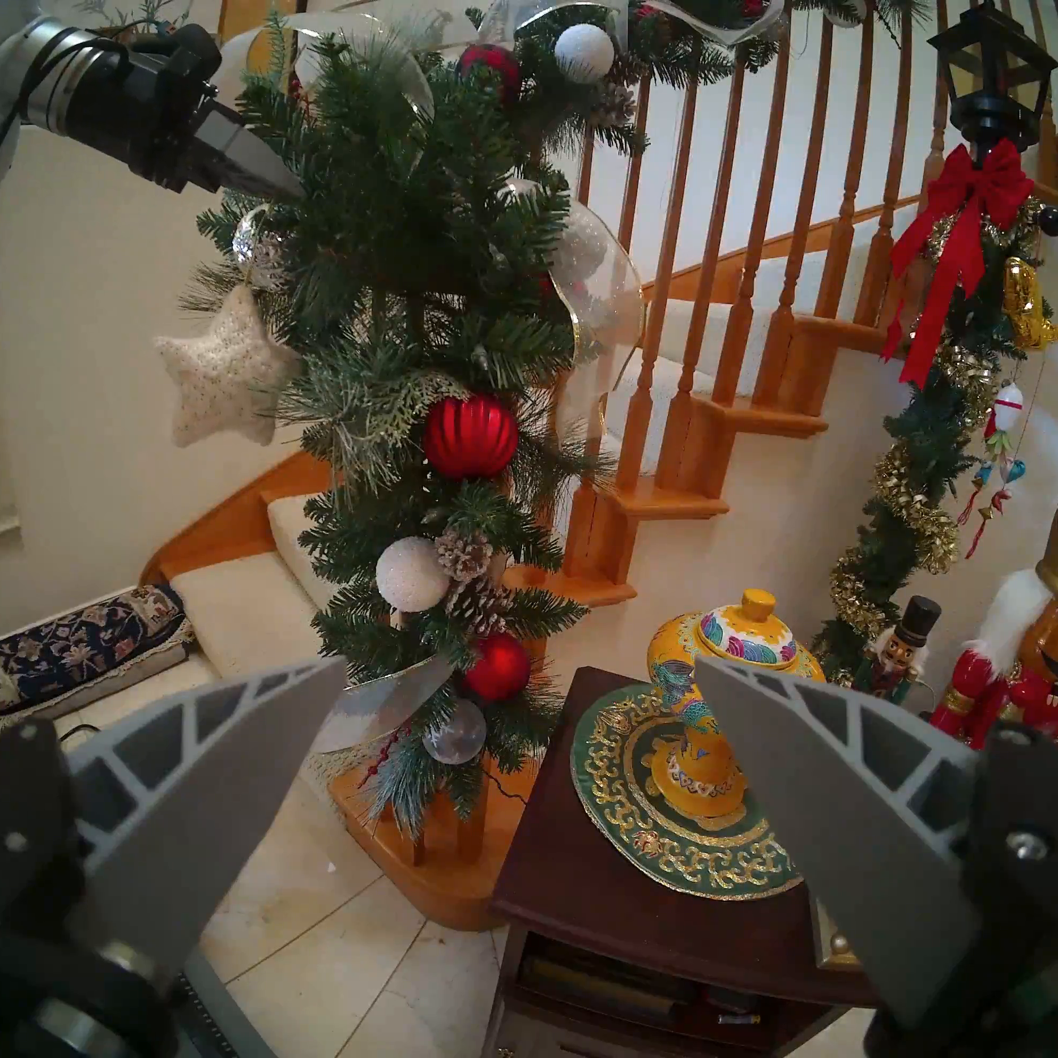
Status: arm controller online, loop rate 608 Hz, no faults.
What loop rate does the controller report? The controller reports a loop rate of 608 Hz.
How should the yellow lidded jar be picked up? Support it gently by its body or base rather than lifting by the lid knob, since the lid may come off.
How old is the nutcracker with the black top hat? I can't tell its age from a photo.
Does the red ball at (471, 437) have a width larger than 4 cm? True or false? True
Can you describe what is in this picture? A staircase with wooden balusters is decorated with green garlands, ornaments and a red bow, with a dark wooden cabinet holding a painted yellow jar in front and gripper fingers at the edges.
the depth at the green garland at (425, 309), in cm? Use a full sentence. Along the camera's viewing axis, the green garland at (425, 309) is 41.6 cm out.
